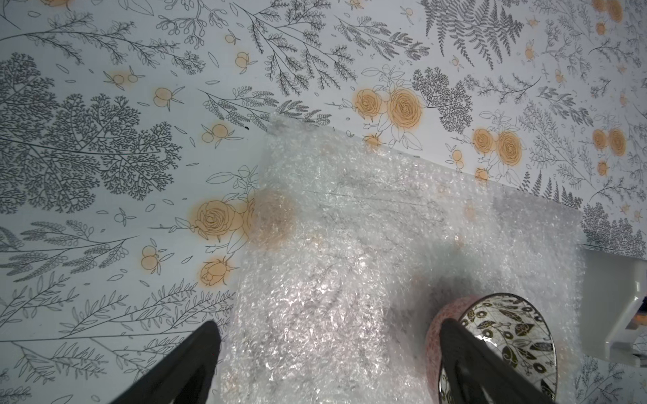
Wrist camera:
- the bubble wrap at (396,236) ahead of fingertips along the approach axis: 0.122 metres
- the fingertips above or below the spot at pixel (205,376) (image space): Above
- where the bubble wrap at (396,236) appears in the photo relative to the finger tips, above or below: Above
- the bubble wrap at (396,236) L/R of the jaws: Right
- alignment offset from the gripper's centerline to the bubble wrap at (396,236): Right by 0.068 metres, down by 0.042 metres
